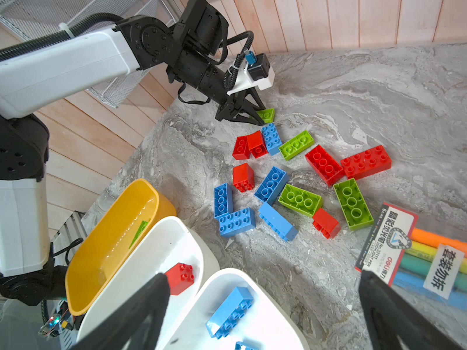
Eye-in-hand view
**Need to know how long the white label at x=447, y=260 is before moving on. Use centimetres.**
4.9 centimetres

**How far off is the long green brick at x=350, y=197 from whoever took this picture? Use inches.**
11.1 inches

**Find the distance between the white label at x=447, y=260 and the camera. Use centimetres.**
21.0 centimetres

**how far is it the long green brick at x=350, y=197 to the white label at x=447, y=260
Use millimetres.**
116 millimetres

